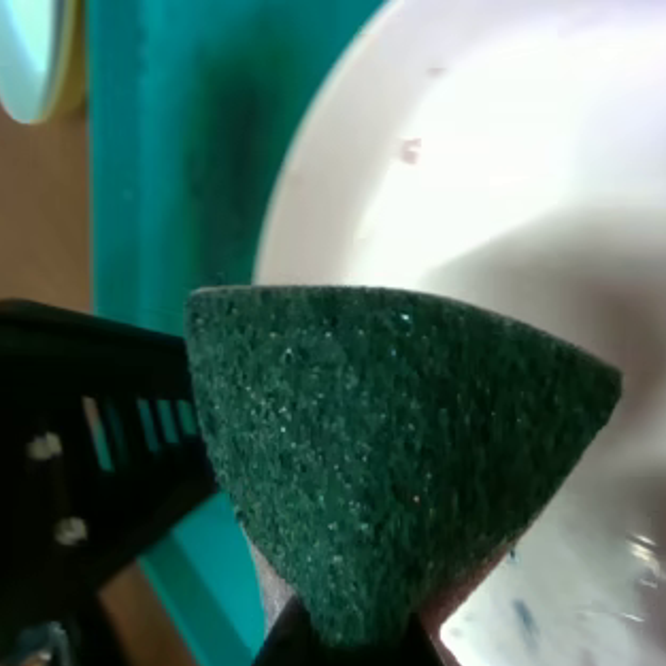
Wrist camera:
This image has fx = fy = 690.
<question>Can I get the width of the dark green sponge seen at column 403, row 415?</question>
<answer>4 centimeters</answer>
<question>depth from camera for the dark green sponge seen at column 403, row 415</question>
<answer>8 centimeters</answer>
